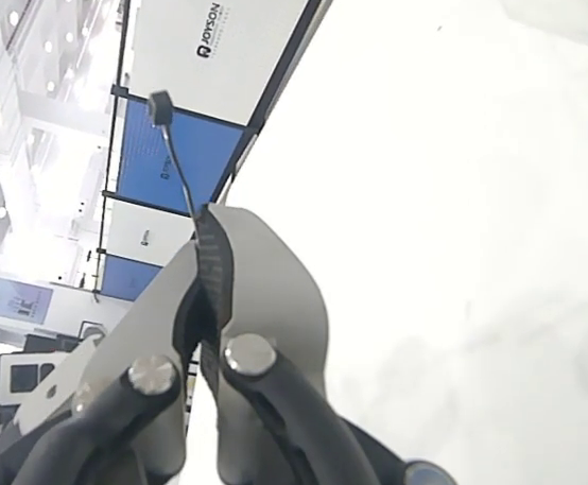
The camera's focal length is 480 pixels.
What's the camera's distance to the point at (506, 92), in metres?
0.233 m
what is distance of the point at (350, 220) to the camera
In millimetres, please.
352 mm
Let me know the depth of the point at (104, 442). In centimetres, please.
7.4 cm
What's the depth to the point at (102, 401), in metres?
0.080 m
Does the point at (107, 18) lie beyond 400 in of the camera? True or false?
False
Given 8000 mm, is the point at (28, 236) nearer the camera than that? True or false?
True
